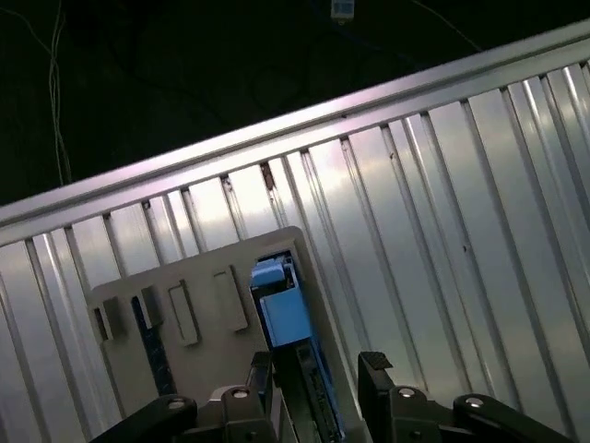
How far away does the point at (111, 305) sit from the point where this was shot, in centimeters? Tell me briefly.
The point at (111, 305) has a depth from the camera of 32.6 centimeters.
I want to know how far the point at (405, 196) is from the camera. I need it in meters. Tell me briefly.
Relative to the camera, the point at (405, 196) sits at a depth of 0.347 meters.
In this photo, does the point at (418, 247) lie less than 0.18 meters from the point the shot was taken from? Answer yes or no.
no
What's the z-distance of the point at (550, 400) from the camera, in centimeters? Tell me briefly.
The estimated depth of the point at (550, 400) from the camera is 33.7 centimeters.
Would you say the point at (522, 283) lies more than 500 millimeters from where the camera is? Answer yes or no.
no
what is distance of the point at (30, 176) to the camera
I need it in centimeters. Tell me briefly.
The camera is separated from the point at (30, 176) by 119.4 centimeters.
